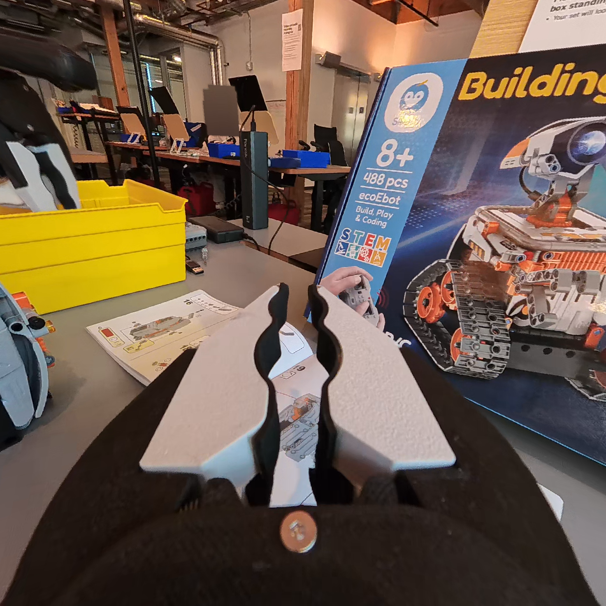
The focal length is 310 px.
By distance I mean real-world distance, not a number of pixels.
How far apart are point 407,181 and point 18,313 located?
0.875 feet

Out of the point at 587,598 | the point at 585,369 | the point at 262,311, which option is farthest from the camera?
the point at 585,369

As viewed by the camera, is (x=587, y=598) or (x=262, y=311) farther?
(x=262, y=311)

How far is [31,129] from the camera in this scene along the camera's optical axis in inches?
13.01

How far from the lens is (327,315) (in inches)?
4.35

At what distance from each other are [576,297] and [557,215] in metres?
0.050

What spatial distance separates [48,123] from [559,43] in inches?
19.38

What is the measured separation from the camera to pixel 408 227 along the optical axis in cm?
24.0

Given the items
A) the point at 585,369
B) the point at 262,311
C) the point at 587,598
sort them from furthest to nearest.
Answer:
the point at 585,369, the point at 262,311, the point at 587,598

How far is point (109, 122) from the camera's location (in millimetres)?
4998

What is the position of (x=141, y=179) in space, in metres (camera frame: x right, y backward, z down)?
(-2.218, -4.388, -1.687)

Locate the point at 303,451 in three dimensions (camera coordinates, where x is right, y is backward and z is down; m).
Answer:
(0.000, -0.184, 0.089)

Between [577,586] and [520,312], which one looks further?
[520,312]

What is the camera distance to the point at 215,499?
2.22 inches

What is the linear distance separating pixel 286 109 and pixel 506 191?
3.721 meters

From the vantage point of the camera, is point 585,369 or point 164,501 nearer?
point 164,501

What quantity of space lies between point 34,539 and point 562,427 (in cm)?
23.2

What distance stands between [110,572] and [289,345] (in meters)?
0.227

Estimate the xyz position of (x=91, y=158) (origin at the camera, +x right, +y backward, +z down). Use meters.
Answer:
(-0.880, -1.329, -0.595)

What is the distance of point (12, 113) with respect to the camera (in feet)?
1.022

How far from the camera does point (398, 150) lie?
0.251m

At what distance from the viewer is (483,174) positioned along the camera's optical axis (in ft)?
0.696

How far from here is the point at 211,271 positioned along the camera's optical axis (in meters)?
0.450
